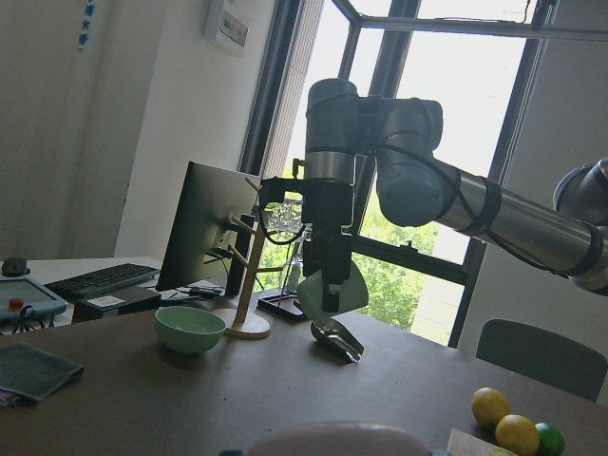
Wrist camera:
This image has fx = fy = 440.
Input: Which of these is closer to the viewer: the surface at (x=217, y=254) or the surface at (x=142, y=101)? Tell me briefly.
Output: The nearer one is the surface at (x=217, y=254).
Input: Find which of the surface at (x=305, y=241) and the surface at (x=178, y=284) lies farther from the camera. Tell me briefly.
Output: I think the surface at (x=178, y=284).
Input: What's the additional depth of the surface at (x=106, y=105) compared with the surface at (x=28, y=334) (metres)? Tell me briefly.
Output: It's 1.714 meters farther away.
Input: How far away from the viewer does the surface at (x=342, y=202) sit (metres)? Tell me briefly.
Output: Approximately 0.620 meters.
